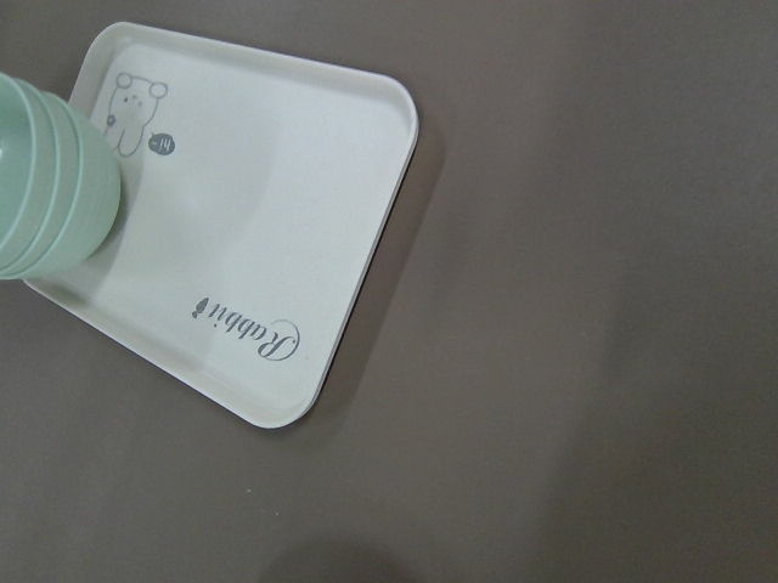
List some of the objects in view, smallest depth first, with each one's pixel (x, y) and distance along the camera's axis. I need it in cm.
1. light green bowl: [66, 186]; 35.1 cm
2. white tray: [260, 186]; 37.0 cm
3. light green bowl: [91, 215]; 37.7 cm
4. light green bowl: [22, 177]; 41.2 cm

